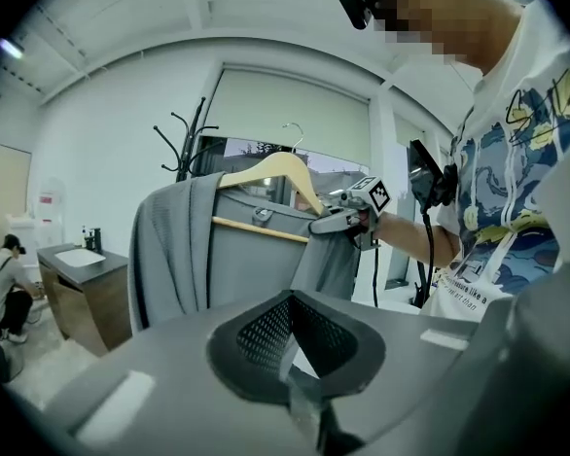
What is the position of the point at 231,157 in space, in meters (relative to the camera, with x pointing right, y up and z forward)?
(-0.449, 0.583, 1.123)

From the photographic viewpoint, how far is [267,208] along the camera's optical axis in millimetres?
276

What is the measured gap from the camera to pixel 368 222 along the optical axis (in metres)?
0.28

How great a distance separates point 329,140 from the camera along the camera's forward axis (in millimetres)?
1053

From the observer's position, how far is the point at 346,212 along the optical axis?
0.934ft

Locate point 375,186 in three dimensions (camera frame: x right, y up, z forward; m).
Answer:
(0.188, 0.086, 0.265)

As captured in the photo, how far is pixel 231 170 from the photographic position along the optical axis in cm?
114.2

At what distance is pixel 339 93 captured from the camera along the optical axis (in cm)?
102.9

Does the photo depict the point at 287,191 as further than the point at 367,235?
Yes

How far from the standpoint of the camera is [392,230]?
0.30 metres

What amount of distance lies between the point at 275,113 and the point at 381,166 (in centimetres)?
97.8

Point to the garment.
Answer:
[242, 257]

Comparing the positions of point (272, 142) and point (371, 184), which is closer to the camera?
point (371, 184)

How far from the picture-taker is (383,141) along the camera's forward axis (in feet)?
3.26

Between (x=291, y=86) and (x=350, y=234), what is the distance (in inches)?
55.64

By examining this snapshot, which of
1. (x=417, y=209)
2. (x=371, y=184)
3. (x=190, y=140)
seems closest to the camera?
(x=371, y=184)

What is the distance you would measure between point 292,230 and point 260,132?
1013 millimetres

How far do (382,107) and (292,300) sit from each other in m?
1.74
